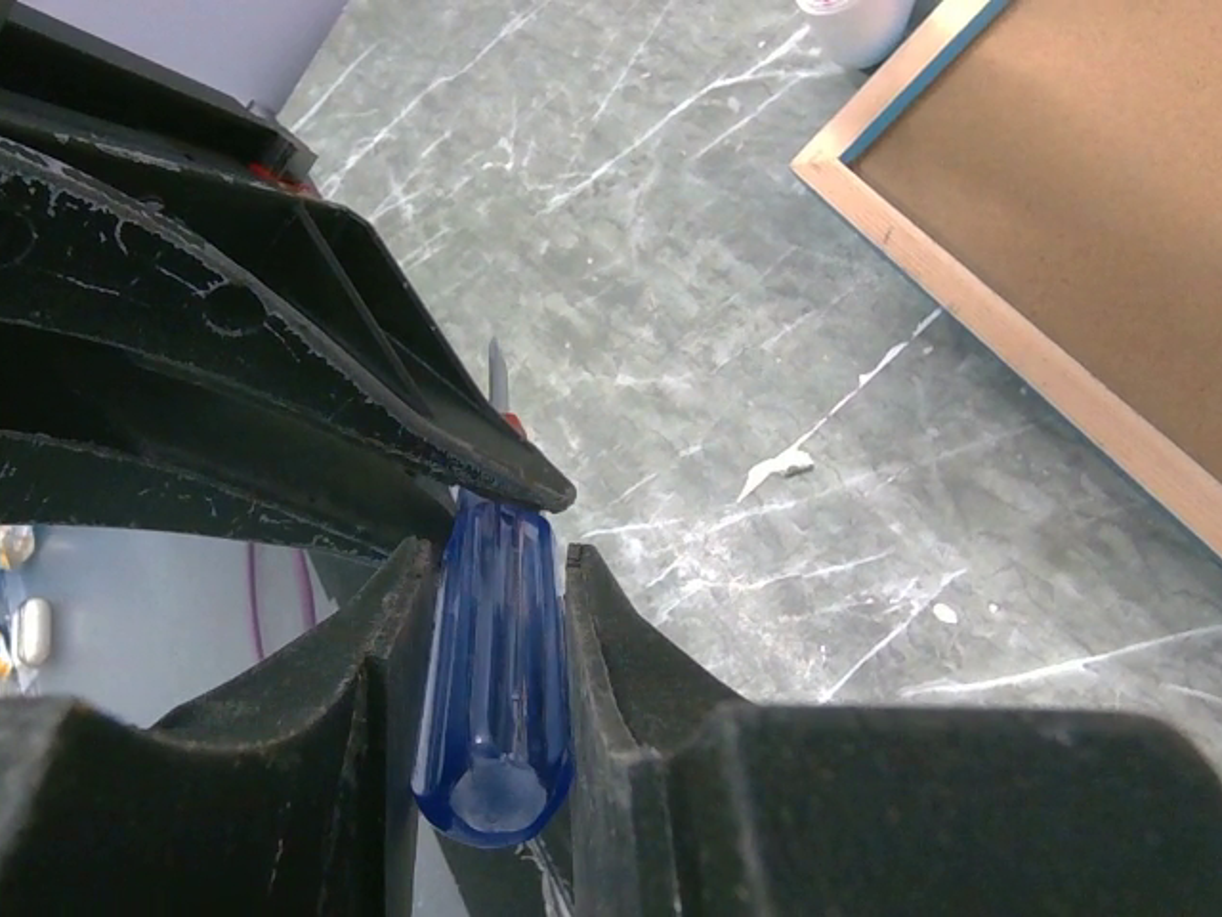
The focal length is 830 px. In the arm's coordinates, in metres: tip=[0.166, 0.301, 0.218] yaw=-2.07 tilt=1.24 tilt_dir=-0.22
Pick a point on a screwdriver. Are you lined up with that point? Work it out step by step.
Screwdriver: pixel (489, 782)
Going straight down, the gripper lands at: (504, 558)
Offset right in the image ≈ 0.024 m
Offset up in the image ≈ -0.034 m
Image right, in the arm's axes = (cos(yaw), sin(yaw)) = (cos(-2.07), sin(-2.07)) = (-0.479, -0.878)
Image up, in the arm's axes = (-sin(yaw), cos(yaw)) = (0.878, -0.479)
Move = offset right · image right + offset up · image up = 0.024 · (-0.479, -0.878) + (-0.034) · (0.878, -0.479) = (-0.041, -0.005) m
Target = tip + move = (0.166, 0.301) + (-0.041, -0.005) = (0.125, 0.296) m
Distance to move = √((-0.041)² + (-0.005)²) = 0.041 m
Lined up (within 0.02 m)? 0.041 ≥ 0.02, so no
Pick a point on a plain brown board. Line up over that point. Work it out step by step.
Plain brown board: pixel (1102, 157)
Going straight down, the gripper lands at: (504, 558)
Offset right in the image ≈ 0.094 m
Offset up in the image ≈ 0.147 m
Image right, in the arm's axes = (cos(yaw), sin(yaw)) = (cos(-2.07), sin(-2.07)) = (-0.479, -0.878)
Image up, in the arm's axes = (-sin(yaw), cos(yaw)) = (0.878, -0.479)
Move = offset right · image right + offset up · image up = 0.094 · (-0.479, -0.878) + 0.147 · (0.878, -0.479) = (0.084, -0.153) m
Target = tip + move = (0.166, 0.301) + (0.084, -0.153) = (0.250, 0.148) m
Distance to move = √(0.084² + (-0.153)²) = 0.175 m
Lined up to begin with (within 0.02 m)? 0.175 ≥ 0.02, so no
